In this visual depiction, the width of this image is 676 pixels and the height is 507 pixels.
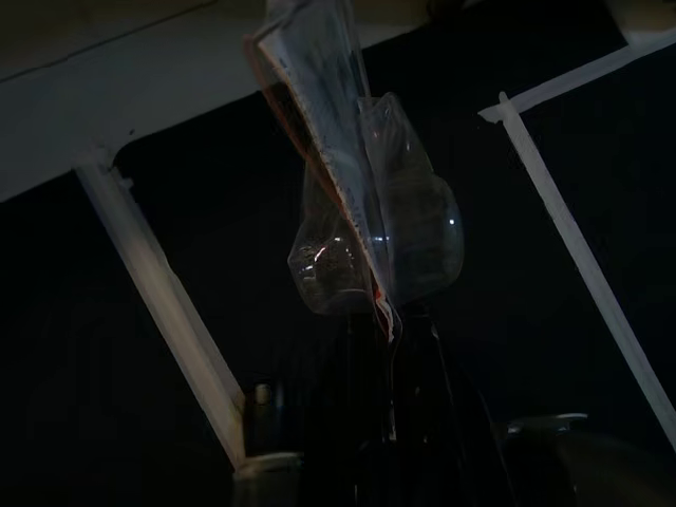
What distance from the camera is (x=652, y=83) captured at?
0.771 m

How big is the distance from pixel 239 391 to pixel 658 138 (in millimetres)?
829

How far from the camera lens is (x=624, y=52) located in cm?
77.7

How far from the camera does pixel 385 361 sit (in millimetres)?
80

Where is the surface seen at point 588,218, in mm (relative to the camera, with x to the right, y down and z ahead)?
(417, -55, 718)

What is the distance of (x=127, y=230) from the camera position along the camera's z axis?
0.643 metres

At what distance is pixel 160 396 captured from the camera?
610 millimetres

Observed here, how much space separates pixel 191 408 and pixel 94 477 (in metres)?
0.159

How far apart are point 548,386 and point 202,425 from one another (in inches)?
20.83

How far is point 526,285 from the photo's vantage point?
0.688m

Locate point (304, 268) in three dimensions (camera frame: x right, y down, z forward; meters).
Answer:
(-0.009, 0.004, 0.107)

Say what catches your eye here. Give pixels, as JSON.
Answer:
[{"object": "crumpled clear plastic wrapper", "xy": [364, 211]}]

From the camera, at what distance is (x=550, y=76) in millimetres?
753

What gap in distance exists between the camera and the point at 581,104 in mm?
750

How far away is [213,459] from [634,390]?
0.656 m
